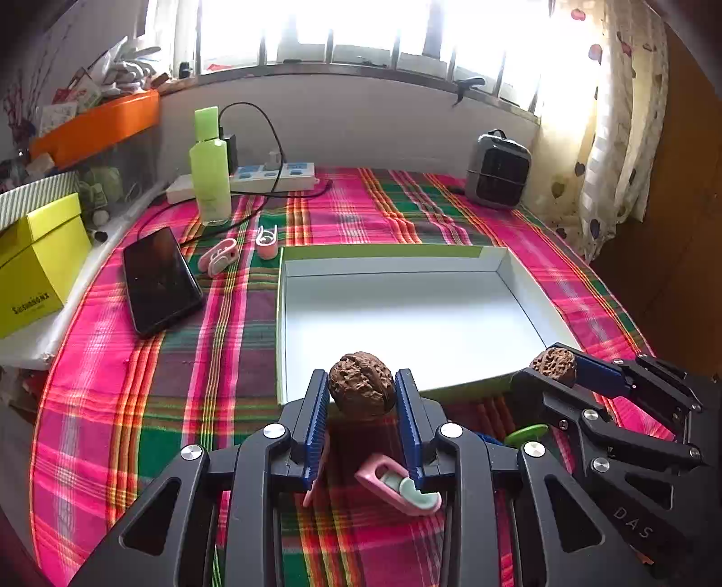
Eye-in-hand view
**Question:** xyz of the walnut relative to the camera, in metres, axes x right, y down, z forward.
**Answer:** (0.000, 0.030, 0.105)

